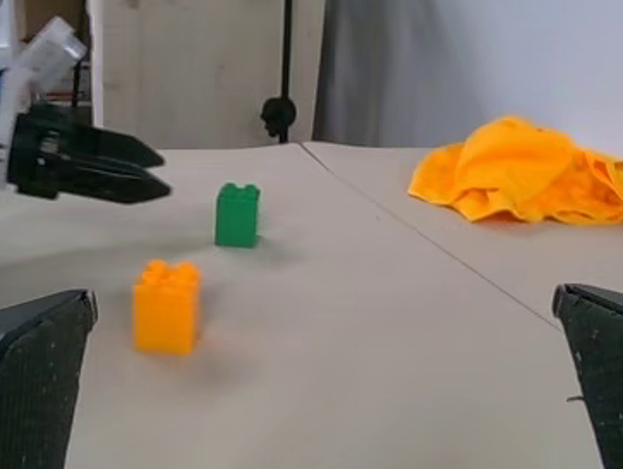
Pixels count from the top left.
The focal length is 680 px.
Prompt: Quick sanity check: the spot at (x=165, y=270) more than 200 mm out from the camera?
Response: yes

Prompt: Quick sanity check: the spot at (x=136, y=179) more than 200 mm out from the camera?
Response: yes

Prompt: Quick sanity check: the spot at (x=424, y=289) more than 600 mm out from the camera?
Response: no

